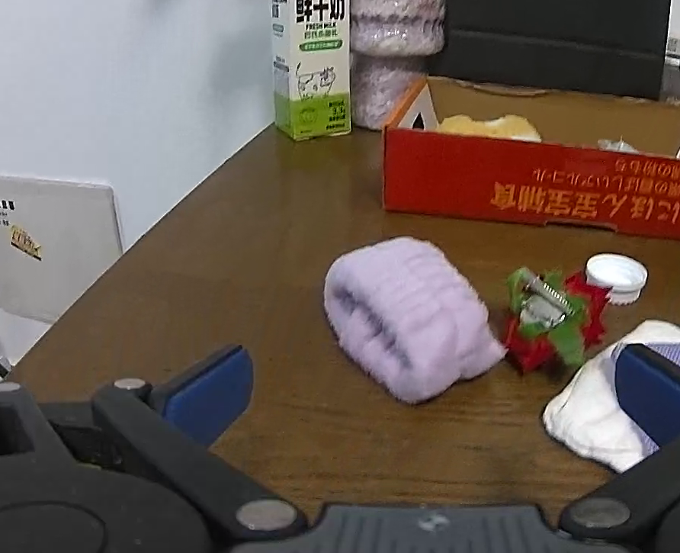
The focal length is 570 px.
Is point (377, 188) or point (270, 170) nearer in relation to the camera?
point (377, 188)

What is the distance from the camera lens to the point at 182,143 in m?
0.859

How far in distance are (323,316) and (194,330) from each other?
0.252 ft

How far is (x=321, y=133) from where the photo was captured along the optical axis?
0.639 metres

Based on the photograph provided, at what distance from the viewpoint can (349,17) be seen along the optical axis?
1.918 feet

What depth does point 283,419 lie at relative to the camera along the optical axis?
0.868 feet

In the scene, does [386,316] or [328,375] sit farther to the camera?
[328,375]

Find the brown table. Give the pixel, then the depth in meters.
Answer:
(255, 197), 0.492 meters

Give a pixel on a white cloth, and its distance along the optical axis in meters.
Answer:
[591,413], 0.235 meters

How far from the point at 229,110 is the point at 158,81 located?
0.422ft

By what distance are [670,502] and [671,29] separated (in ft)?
2.502

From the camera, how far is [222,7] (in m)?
0.740

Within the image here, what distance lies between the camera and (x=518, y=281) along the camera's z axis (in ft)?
0.957

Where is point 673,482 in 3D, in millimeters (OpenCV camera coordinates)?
(42, 29, 62)

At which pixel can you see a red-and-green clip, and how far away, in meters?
[553, 321], 0.268 meters

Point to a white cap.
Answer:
(617, 277)

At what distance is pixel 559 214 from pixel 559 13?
28.1 centimetres

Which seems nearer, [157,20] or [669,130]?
[669,130]

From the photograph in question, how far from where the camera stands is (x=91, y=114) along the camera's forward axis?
0.873 metres

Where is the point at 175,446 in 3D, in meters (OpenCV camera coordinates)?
(-0.025, 0.026, 0.081)

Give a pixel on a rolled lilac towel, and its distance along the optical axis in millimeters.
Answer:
[406, 314], 258 millimeters

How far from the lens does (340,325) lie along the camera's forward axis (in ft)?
1.000
